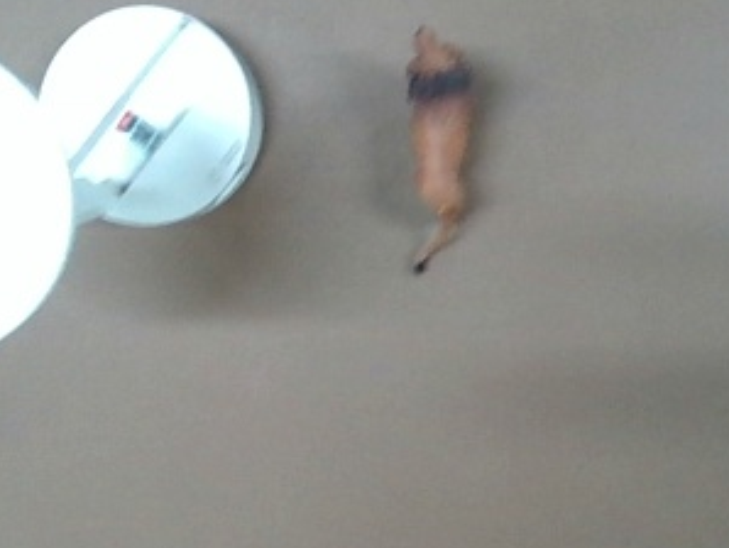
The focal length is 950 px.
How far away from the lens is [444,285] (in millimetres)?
552

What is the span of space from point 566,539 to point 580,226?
0.19 meters

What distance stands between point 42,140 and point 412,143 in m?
0.25

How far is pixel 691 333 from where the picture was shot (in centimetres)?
54.5

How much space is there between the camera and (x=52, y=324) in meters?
0.57

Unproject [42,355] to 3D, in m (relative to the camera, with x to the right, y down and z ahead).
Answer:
(-0.194, 0.050, 0.571)

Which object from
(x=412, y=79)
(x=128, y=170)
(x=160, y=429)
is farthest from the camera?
(x=160, y=429)

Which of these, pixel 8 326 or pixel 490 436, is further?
pixel 490 436

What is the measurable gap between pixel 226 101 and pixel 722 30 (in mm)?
278

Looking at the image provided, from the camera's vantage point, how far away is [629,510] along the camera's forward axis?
55.6 centimetres

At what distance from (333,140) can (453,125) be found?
0.09 meters

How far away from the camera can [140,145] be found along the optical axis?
0.53 metres

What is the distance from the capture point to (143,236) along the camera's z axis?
0.56 metres

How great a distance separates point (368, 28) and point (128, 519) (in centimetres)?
32.6

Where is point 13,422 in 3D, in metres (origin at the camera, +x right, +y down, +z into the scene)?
(-0.214, 0.090, 0.576)

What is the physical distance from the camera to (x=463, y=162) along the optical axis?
545 mm

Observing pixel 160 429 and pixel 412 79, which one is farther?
pixel 160 429

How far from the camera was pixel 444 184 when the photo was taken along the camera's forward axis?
495 mm

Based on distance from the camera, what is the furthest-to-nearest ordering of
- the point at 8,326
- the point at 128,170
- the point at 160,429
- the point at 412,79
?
the point at 160,429 → the point at 128,170 → the point at 412,79 → the point at 8,326

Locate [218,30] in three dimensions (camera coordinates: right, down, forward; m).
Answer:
(-0.083, -0.139, 0.546)

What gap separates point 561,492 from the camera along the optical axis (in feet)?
1.83

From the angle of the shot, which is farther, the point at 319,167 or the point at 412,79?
the point at 319,167

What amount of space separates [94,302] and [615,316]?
30.7cm
